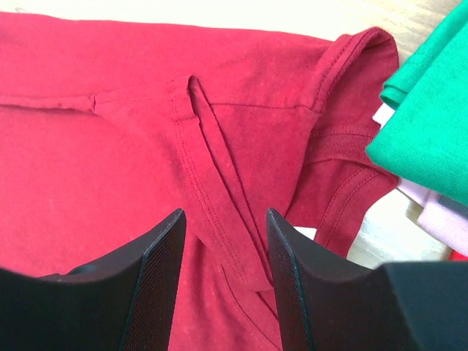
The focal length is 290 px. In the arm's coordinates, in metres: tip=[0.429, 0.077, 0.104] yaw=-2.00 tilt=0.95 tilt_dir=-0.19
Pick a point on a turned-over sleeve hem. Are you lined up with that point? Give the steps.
Turned-over sleeve hem: pixel (212, 183)
Spot straight below the gripper: (260, 205)
Error right in the picture ≈ -0.040 m
Error up in the picture ≈ 0.017 m
Picture right, in the arm's axes = (cos(yaw), sin(yaw)) = (cos(-2.00), sin(-2.00)) = (-0.416, -0.909)
Picture up, in the arm's axes = (-sin(yaw), cos(yaw)) = (0.909, -0.416)
Move = error right × picture right + error up × picture up = -0.040 × (-0.416, -0.909) + 0.017 × (0.909, -0.416) = (0.032, 0.029) m
Goal = tip + move = (0.429, 0.077) + (0.032, 0.029) = (0.461, 0.106) m
Length of the move = √(0.032² + 0.029²) = 0.043 m
Lined up (within 0.02 m)? 0.043 ≥ 0.02, so no
